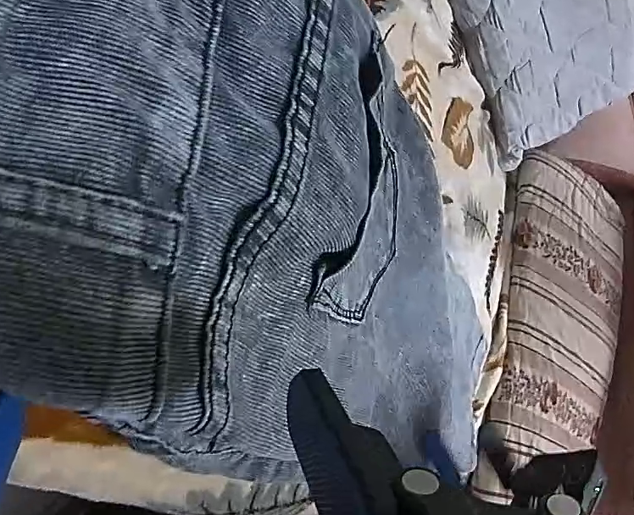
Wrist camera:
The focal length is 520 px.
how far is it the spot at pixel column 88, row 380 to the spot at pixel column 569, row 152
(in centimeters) About 113.6 centimeters.
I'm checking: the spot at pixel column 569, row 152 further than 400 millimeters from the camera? yes
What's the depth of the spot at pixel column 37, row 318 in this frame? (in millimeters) Roughly 90 millimeters.
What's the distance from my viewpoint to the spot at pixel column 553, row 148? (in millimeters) The spot at pixel column 553, row 148 sits about 1007 millimeters away.
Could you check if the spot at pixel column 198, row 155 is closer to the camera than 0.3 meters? yes
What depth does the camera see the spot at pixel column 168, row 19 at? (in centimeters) I'd say 11.2 centimeters.
